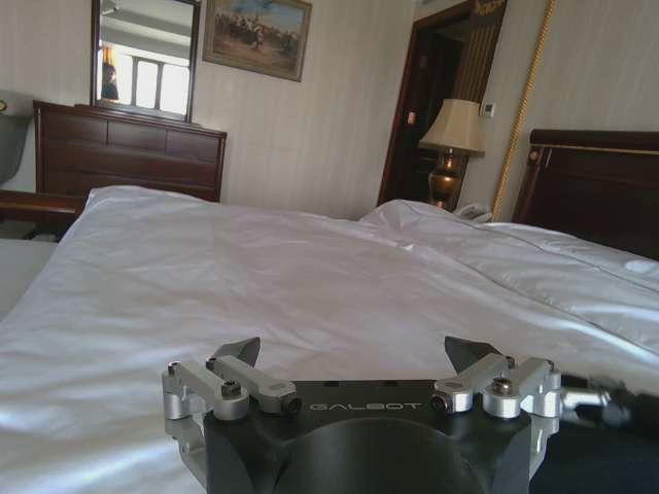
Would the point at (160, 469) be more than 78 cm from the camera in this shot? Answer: no
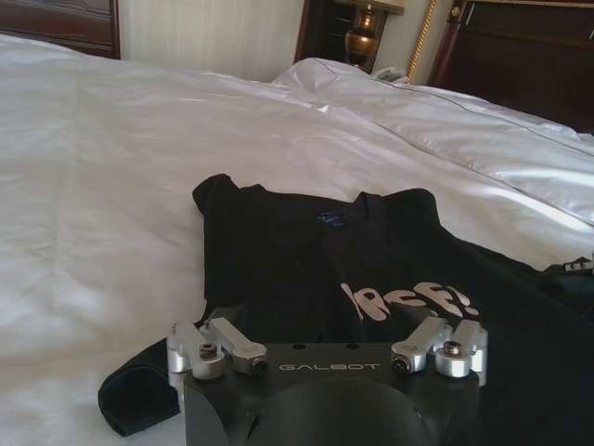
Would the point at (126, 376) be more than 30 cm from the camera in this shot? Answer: no
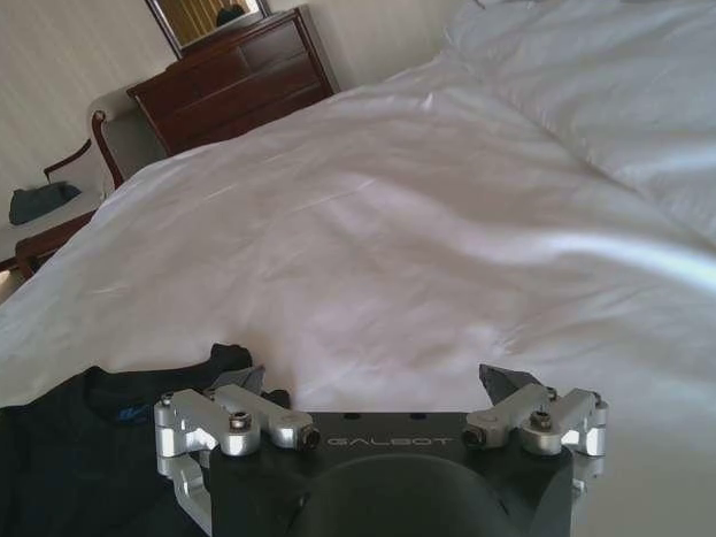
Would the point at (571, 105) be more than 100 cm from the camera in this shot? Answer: no
